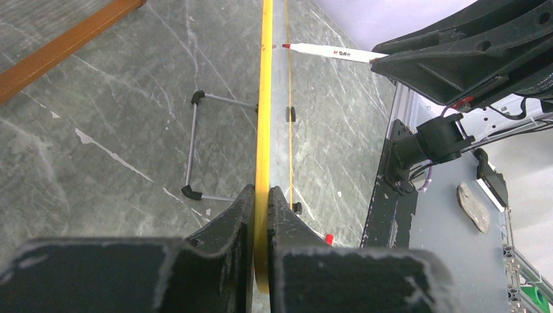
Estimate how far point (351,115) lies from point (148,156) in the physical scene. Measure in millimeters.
426 millimeters
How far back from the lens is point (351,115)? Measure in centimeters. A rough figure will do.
61 centimeters
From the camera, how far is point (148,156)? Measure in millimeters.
342 millimeters
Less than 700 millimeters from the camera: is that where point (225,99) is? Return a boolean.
true
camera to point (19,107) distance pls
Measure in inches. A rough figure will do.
11 inches
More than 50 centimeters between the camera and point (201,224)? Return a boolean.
false
